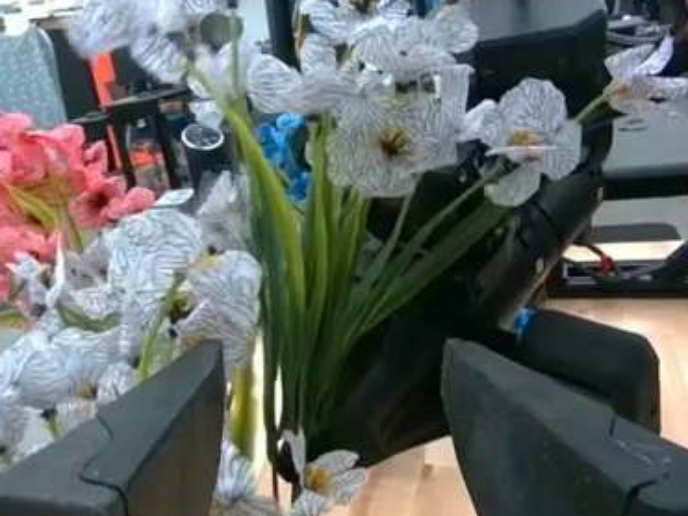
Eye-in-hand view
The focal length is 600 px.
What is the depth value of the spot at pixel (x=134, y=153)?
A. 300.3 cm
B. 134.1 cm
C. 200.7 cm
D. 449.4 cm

D.

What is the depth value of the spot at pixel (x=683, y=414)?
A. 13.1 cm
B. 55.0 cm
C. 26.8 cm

B.

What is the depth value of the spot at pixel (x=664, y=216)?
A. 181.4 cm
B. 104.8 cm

B.

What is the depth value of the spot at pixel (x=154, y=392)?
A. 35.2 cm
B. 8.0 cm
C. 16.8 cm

B.

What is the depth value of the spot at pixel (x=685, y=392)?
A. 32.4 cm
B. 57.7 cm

B.

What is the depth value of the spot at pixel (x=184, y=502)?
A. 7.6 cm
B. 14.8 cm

A.

